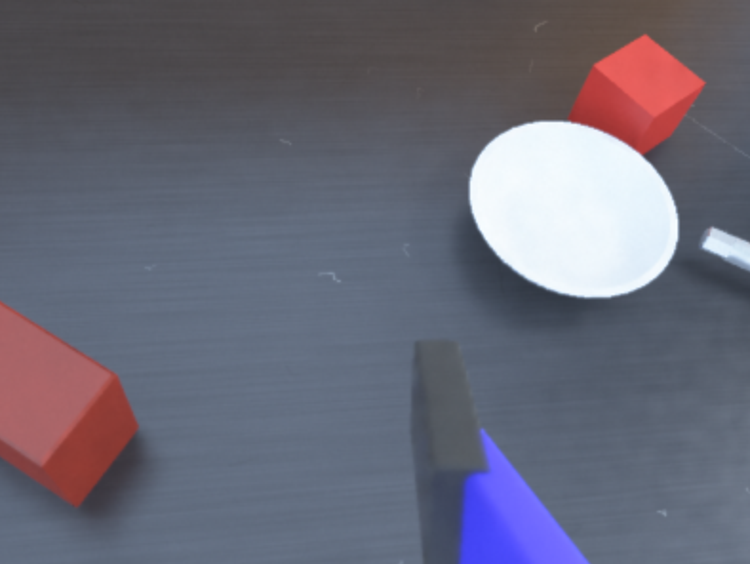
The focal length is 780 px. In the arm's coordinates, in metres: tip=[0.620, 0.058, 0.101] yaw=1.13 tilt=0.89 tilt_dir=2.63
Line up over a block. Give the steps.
Block: at (25, 393)
Where the gripper would land if lowered straight down: (211, 528)
Error right in the picture ≈ -0.048 m
Error up in the picture ≈ 0.023 m
Picture right, in the arm's axes = (cos(yaw), sin(yaw)) = (cos(1.13), sin(1.13)) = (0.427, 0.904)
Picture up, in the arm's axes = (-sin(yaw), cos(yaw)) = (-0.904, 0.427)
Move = error right × picture right + error up × picture up = -0.048 × (0.427, 0.904) + 0.023 × (-0.904, 0.427) = (-0.041, -0.034) m
New position = tip + move = (0.620, 0.058) + (-0.041, -0.034) = (0.579, 0.024) m
Distance to move = √((-0.041)² + (-0.034)²) = 0.053 m
Lined up before moving (within 0.02 m)? 0.053 ≥ 0.02, so no
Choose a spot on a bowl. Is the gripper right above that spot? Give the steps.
Bowl: at (573, 208)
Where the gripper would land if lowered straight down: (211, 528)
Error right in the picture ≈ 0.129 m
Error up in the picture ≈ 0.126 m
Picture right, in the arm's axes = (cos(yaw), sin(yaw)) = (cos(1.13), sin(1.13)) = (0.427, 0.904)
Picture up, in the arm's axes = (-sin(yaw), cos(yaw)) = (-0.904, 0.427)
Move = error right × picture right + error up × picture up = 0.129 × (0.427, 0.904) + 0.126 × (-0.904, 0.427) = (-0.059, 0.170) m
New position = tip + move = (0.620, 0.058) + (-0.059, 0.170) = (0.561, 0.228) m
Distance to move = √((-0.059)² + 0.170²) = 0.180 m
Lined up (within 0.02 m)? 0.180 ≥ 0.02, so no
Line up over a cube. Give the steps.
Cube: at (636, 96)
Where the gripper would land if lowered straight down: (211, 528)
Error right in the picture ≈ 0.150 m
Error up in the picture ≈ 0.162 m
Picture right, in the arm's axes = (cos(yaw), sin(yaw)) = (cos(1.13), sin(1.13)) = (0.427, 0.904)
Picture up, in the arm's axes = (-sin(yaw), cos(yaw)) = (-0.904, 0.427)
Move = error right × picture right + error up × picture up = 0.150 × (0.427, 0.904) + 0.162 × (-0.904, 0.427) = (-0.082, 0.205) m
New position = tip + move = (0.620, 0.058) + (-0.082, 0.205) = (0.538, 0.263) m
Distance to move = √((-0.082)² + 0.205²) = 0.221 m
Lined up before moving (within 0.02 m)? 0.221 ≥ 0.02, so no
